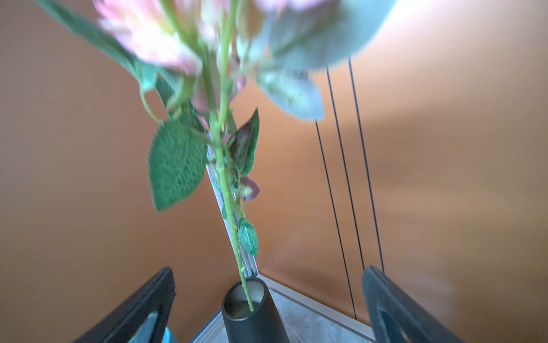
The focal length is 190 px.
How far forward along the gripper's pointing direction does the black vase at (257, 326) sit relative to the gripper's fingertips? Reply in plain English. -> 0.073m forward.
Should you shift left or right to be lined up with the black vase at (257, 326)? Reply in plain English. -> Left, that's it.
Self-check: in my camera frame, up or down to aim at the black vase at (257, 326)? Reply in plain English. -> The gripper should go down.
